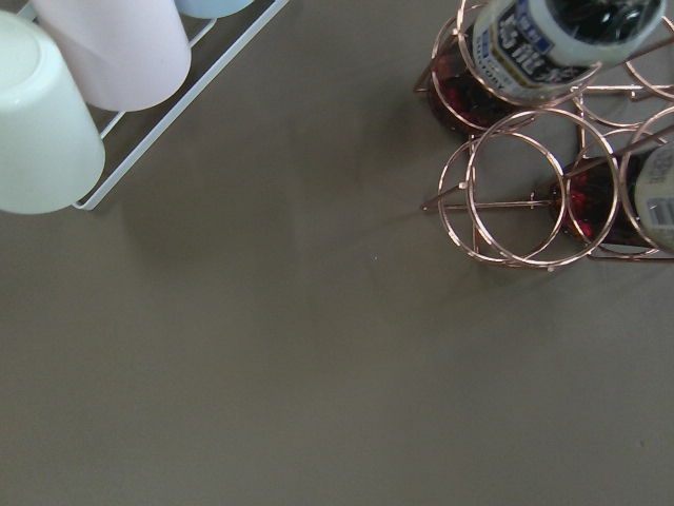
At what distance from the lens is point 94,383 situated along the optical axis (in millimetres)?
372

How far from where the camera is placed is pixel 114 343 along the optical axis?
0.374 meters

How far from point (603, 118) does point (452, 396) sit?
0.850ft

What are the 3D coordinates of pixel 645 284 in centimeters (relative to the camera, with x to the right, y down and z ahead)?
(25.3, 2.3, 40.2)

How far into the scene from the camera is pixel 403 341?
38.8 cm

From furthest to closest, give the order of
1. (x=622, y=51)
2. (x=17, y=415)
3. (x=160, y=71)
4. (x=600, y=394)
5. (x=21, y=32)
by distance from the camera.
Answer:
1. (x=600, y=394)
2. (x=17, y=415)
3. (x=160, y=71)
4. (x=622, y=51)
5. (x=21, y=32)

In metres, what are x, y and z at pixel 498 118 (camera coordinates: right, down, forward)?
(0.114, -0.097, 0.346)

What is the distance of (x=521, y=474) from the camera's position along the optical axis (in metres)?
0.391

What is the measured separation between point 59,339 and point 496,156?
14.55 inches

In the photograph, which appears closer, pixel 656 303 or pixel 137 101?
pixel 137 101

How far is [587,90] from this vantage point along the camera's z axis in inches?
15.79

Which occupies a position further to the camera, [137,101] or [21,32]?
[137,101]

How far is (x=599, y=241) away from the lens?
338 millimetres

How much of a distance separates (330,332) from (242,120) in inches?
7.07

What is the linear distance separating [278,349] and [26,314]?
7.55 inches

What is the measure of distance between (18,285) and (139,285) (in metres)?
0.090

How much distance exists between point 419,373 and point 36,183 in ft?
0.951

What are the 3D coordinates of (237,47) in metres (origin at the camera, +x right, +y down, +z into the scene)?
(-0.078, -0.162, 0.382)

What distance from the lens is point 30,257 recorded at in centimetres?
37.1

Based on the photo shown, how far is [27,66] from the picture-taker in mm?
224

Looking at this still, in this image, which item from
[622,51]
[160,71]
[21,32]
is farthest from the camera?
[160,71]

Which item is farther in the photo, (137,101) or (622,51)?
(137,101)

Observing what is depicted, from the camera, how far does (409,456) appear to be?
1.264 ft
